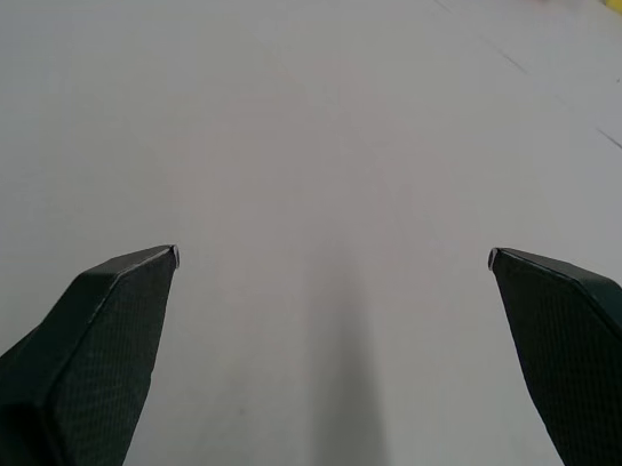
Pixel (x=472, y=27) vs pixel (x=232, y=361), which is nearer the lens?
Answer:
pixel (x=232, y=361)
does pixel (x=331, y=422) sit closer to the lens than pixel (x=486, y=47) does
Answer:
Yes.
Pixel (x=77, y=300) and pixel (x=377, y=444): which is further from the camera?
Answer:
pixel (x=377, y=444)
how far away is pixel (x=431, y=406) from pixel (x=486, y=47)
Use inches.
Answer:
12
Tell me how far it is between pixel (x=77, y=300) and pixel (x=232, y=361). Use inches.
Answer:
3
